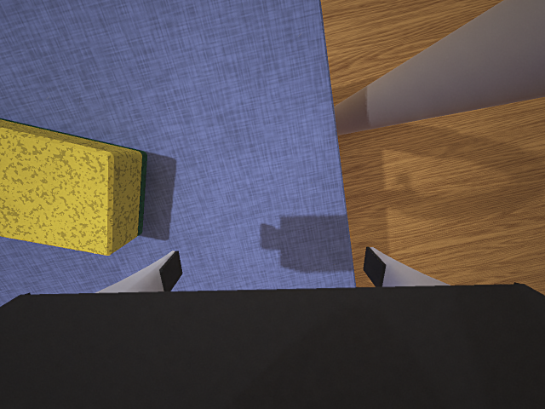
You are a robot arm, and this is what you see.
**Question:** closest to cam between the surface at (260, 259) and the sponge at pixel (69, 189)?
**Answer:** The sponge at pixel (69, 189).

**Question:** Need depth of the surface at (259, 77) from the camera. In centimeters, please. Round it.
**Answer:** Roughly 15 cm.

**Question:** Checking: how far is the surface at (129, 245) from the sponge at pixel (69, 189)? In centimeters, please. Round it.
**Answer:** Roughly 7 cm.

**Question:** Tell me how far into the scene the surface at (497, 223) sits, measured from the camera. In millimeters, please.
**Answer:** Roughly 946 mm.

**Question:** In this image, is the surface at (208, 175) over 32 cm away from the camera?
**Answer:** No.

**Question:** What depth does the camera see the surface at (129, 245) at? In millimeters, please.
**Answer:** Roughly 181 mm.

